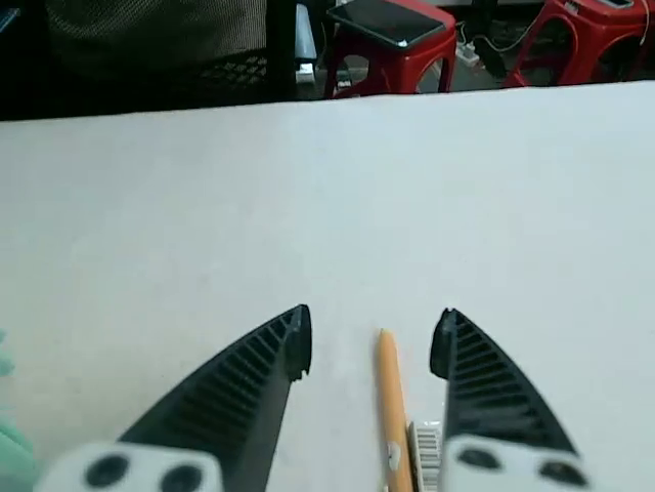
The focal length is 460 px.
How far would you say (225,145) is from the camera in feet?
1.35

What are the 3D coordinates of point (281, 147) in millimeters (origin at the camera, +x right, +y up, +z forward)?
(-51, 89, 416)

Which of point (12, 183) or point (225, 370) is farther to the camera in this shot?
point (12, 183)

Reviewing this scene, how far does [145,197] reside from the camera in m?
0.37

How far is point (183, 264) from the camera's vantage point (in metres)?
0.33

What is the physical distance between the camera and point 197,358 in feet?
0.92

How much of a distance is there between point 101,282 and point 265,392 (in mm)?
255

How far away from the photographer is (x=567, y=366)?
0.29 metres

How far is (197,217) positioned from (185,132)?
107 millimetres

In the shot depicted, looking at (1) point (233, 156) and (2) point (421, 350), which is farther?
(1) point (233, 156)

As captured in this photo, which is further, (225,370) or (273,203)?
(273,203)

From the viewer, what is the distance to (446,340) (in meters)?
0.11

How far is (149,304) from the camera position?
0.997 ft

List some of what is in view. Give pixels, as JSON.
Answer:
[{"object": "pencil", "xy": [391, 411]}]

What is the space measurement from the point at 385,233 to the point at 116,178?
8.77 inches

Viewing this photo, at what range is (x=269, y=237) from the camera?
34.7 centimetres

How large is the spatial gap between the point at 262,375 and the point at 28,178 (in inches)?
14.30

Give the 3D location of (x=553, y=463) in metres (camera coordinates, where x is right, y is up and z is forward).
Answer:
(0.033, -0.033, 0.071)
